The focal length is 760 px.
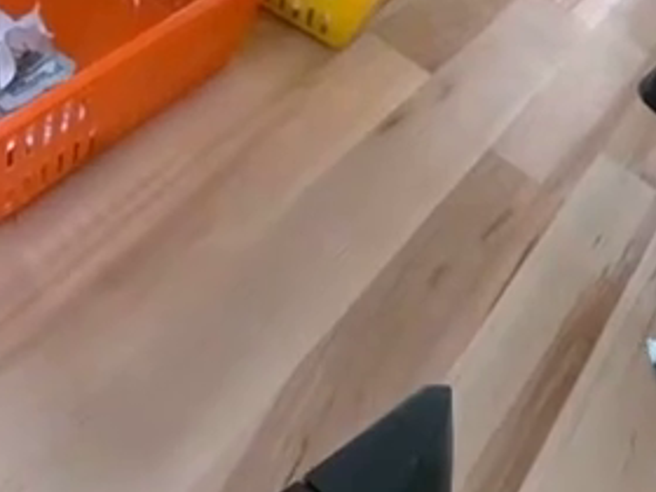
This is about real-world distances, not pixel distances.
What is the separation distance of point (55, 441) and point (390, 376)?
107 millimetres

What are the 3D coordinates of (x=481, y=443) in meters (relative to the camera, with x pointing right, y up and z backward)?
(0.055, -0.071, -0.264)

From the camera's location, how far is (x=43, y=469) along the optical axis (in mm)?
232

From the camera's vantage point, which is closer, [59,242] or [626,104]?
[59,242]

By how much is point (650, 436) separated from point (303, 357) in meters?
0.140

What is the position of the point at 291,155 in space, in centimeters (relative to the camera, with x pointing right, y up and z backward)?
(-1.3, 3.6, -32.2)

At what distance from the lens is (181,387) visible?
0.255 meters

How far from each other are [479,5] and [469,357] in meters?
0.221

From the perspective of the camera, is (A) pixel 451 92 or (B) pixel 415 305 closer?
(B) pixel 415 305

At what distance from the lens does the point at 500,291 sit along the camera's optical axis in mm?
305

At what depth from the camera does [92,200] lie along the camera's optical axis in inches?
11.37

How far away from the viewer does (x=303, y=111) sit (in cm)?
33.8

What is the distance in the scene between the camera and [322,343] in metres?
0.275

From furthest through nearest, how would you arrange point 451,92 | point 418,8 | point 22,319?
1. point 418,8
2. point 451,92
3. point 22,319

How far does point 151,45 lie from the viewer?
0.864 ft

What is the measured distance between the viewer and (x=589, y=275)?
0.322m

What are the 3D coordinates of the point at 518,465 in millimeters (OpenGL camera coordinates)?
(68, -79, -262)

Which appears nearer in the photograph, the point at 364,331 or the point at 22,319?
the point at 22,319

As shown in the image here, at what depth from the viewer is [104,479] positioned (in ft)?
0.766

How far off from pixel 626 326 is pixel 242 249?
0.535 feet

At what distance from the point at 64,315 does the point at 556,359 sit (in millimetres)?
177

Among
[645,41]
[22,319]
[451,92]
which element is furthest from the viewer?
[645,41]

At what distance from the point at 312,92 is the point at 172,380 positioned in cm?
14.9
